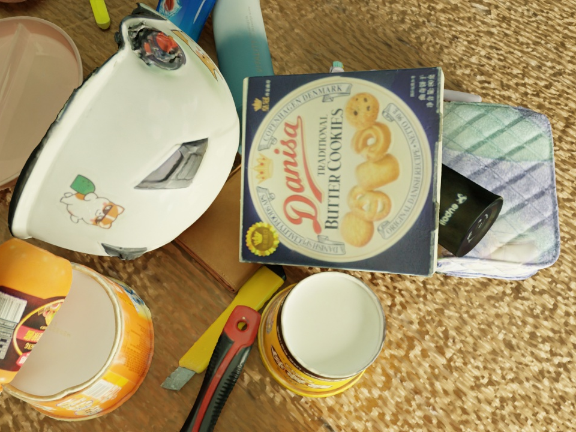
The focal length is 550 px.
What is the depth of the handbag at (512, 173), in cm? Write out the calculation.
Opposite edges: (498, 103), (498, 279)
True span ~ 19.3 cm
Span in pixels = 279 - 103 = 176 px
Depth = focal length * true span / span in pixels = 550 * 19.3 / 176 = 60.3 cm
